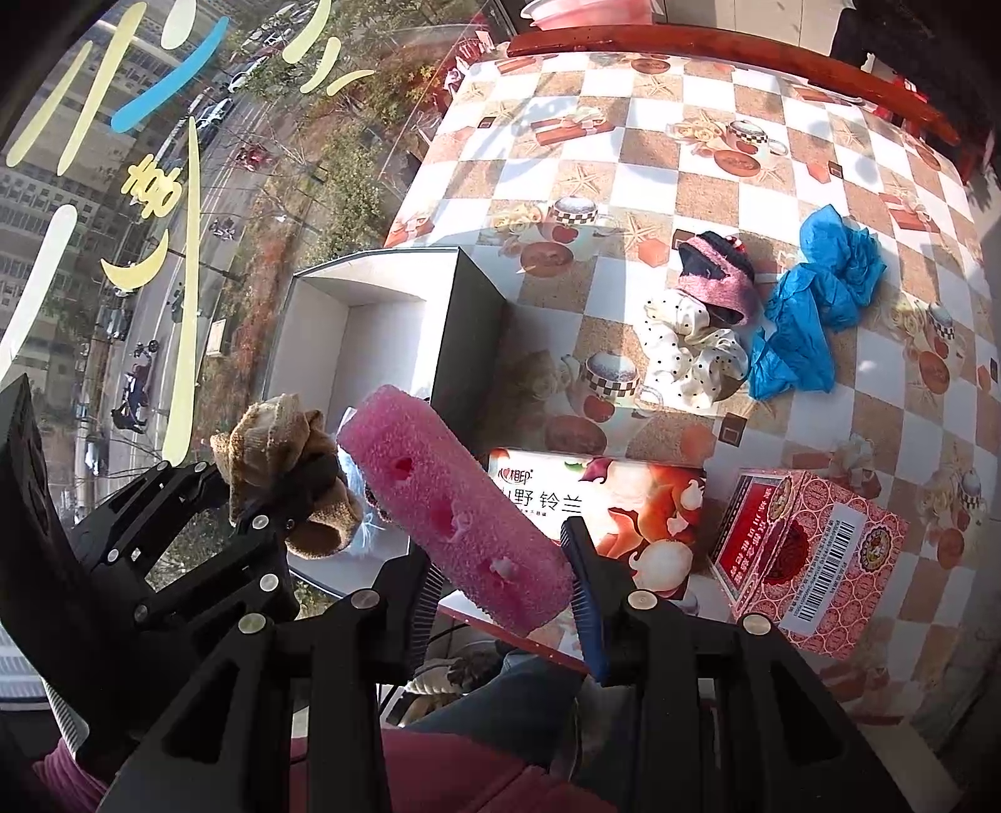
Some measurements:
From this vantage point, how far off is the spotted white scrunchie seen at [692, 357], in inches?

Approximately 10.2 in

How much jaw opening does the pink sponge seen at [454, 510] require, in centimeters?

Approximately 2.6 cm

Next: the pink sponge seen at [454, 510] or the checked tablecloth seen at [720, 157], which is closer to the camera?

The pink sponge

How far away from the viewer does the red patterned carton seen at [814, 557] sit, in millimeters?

Approximately 123 mm

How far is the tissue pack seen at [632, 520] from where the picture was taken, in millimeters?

Approximately 233 mm

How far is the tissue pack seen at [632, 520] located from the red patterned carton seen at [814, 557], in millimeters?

Approximately 123 mm

